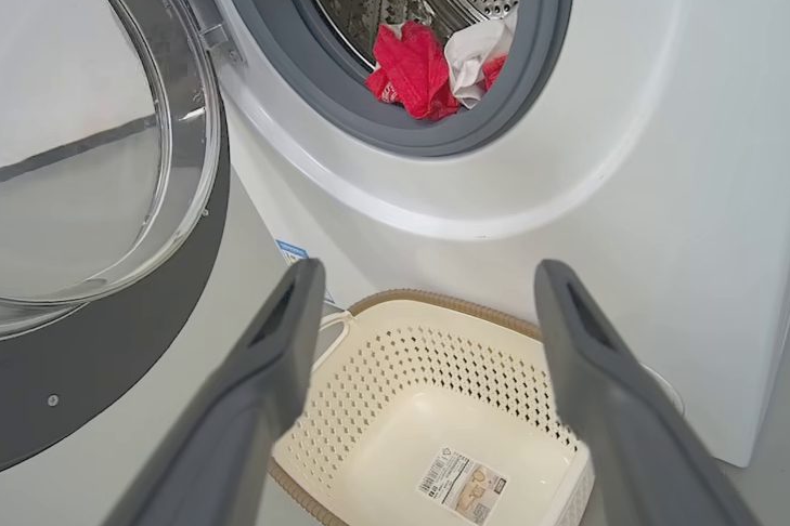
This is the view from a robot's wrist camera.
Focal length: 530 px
- Judging by the image, how wide do you think the paper label seen at <463, 485> is (meters)? Format: JSON
- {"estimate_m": 0.052}
- What size is the paper label seen at <463, 485> along its longest edge (meters)? Format: JSON
- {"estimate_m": 0.079}
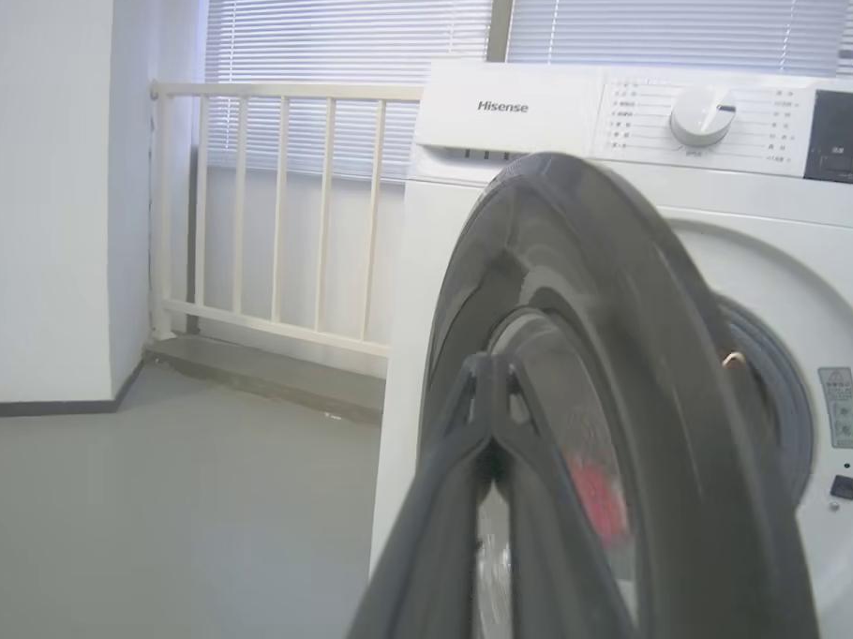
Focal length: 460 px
- Judging by the image, how wide do you think the round dial seen at <705, 108> is (meters)? Format: JSON
- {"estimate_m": 0.054}
